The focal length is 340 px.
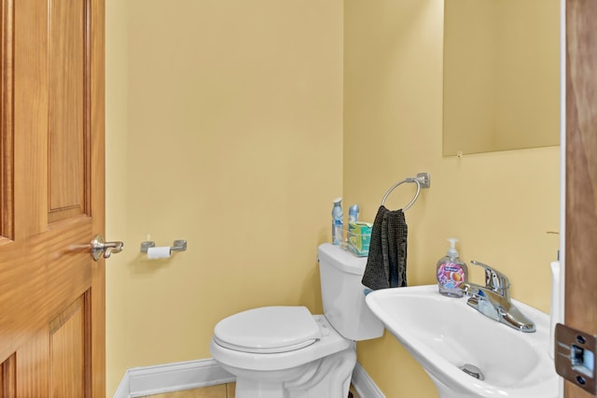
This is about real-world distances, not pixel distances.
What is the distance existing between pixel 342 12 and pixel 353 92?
1.63 ft

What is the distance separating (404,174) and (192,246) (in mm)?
1102

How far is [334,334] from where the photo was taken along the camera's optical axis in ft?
4.78

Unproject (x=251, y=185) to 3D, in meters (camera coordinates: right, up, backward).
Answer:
(-0.25, 0.07, -1.81)

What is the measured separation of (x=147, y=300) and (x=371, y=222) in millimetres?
1179

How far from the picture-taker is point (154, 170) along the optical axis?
5.55ft

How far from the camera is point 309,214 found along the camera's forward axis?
6.23ft

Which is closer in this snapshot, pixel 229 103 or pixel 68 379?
pixel 68 379

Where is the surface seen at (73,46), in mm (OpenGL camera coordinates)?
(-460, 312, -689)

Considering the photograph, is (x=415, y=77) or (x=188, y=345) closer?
(x=415, y=77)

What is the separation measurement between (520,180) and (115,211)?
4.98ft

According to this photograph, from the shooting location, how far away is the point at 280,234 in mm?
1863

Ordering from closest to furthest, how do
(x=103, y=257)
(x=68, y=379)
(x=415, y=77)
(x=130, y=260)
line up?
(x=68, y=379) → (x=103, y=257) → (x=415, y=77) → (x=130, y=260)

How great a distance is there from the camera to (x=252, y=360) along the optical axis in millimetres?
1278

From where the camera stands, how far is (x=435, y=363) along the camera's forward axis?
2.09ft

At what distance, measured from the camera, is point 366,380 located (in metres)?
1.62

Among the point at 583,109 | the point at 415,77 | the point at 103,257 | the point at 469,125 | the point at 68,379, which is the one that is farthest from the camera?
the point at 415,77

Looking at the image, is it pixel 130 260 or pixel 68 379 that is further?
pixel 130 260

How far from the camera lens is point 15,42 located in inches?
19.4

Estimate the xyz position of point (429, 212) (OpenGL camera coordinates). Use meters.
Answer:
(0.47, -0.05, -1.22)

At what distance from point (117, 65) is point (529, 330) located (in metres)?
1.76

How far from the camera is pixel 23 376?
512 millimetres

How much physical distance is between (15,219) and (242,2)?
1680 mm
